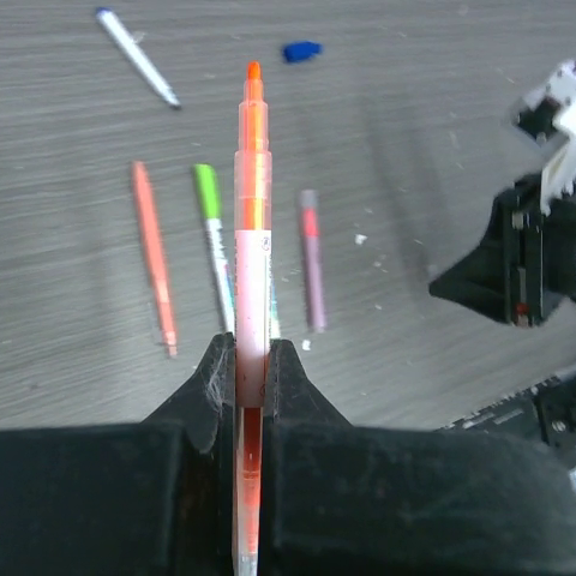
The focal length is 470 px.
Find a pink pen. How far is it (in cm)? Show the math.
Location: (312, 257)
Edges: (307, 190), (318, 330)
Span in the image = sqrt((318 - 307)^2 + (330 - 190)^2) = 140 px
Physical span: about 11.6 cm
Depth = focal length * physical span / span in the image = 470 * 11.6 / 140 = 38.9 cm
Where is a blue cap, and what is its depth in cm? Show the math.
Location: (301, 51)
Edges: (281, 52), (322, 52)
Span in the image = 322 - 281 = 41 px
Physical span: about 3.6 cm
Depth = focal length * physical span / span in the image = 470 * 3.6 / 41 = 41.3 cm
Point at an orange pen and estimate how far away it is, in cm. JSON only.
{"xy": [154, 255], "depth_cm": 34.0}
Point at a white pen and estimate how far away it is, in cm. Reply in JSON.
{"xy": [136, 54], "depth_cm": 34.1}
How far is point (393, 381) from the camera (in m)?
0.425
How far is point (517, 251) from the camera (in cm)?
31.9
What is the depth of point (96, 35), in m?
0.337
